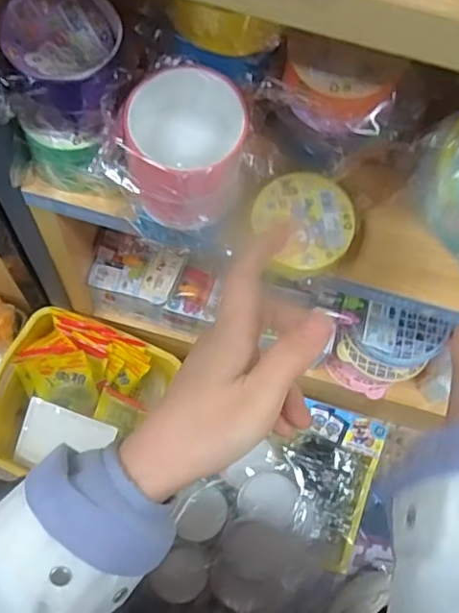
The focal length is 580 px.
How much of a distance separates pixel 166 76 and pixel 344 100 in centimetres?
12.3

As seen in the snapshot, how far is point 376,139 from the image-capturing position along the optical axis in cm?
45.8

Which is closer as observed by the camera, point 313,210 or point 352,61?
point 352,61

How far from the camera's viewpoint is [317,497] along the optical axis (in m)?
0.76

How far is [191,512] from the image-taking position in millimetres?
735

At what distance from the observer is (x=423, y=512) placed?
323mm

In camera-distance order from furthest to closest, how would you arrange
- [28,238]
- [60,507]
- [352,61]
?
1. [28,238]
2. [352,61]
3. [60,507]

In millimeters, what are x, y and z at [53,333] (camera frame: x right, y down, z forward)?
(-241, 38, 778)

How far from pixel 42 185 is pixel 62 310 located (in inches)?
11.67

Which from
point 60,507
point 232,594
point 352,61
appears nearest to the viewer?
point 60,507

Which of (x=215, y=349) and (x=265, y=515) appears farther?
(x=265, y=515)

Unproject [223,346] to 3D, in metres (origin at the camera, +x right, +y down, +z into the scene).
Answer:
(-0.004, 0.020, 0.285)

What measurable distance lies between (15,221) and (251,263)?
1.201 feet

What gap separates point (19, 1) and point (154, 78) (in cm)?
10.8

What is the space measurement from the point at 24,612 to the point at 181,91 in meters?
0.36

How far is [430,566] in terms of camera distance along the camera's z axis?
0.30 metres

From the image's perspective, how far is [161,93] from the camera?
0.44 meters

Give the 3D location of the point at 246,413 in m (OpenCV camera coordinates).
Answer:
(0.008, 0.050, 0.268)

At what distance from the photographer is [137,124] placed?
1.471 ft

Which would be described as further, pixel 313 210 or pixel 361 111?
pixel 313 210

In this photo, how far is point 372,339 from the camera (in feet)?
2.29

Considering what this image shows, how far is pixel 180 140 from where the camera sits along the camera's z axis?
46.3 cm

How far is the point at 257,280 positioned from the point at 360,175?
27.2cm
